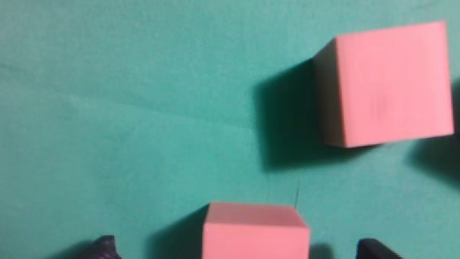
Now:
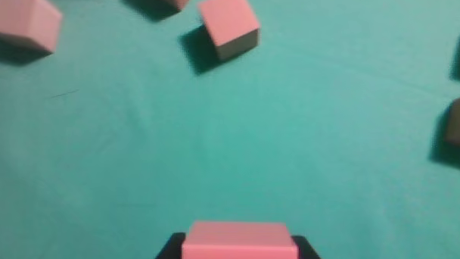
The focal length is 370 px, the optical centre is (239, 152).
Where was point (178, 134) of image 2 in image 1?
out of view
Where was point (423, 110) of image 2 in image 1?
out of view
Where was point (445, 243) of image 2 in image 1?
out of view
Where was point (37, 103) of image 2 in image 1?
out of view
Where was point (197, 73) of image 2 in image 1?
out of view
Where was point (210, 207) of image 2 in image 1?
out of view
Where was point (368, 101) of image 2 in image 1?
out of view
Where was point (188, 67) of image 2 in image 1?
out of view
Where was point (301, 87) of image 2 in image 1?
out of view
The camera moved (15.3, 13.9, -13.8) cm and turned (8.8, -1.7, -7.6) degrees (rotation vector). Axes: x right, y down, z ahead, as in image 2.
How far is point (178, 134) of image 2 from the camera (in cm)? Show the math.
Same point in image 1: out of view, so can't triangulate
Depth ≈ 25.9 cm
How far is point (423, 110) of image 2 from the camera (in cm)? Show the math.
Same point in image 1: out of view, so can't triangulate
Depth ≈ 25.7 cm
